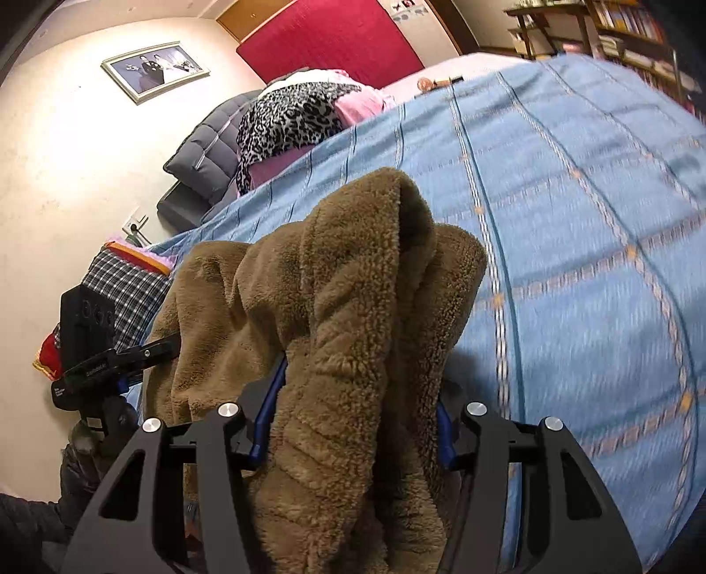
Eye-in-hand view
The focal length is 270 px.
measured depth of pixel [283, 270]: 11.2 cm.
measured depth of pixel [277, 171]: 106.6 cm.
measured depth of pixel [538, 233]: 20.0 cm.
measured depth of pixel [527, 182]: 24.1 cm.
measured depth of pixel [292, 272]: 10.9 cm.
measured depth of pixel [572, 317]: 13.8 cm.
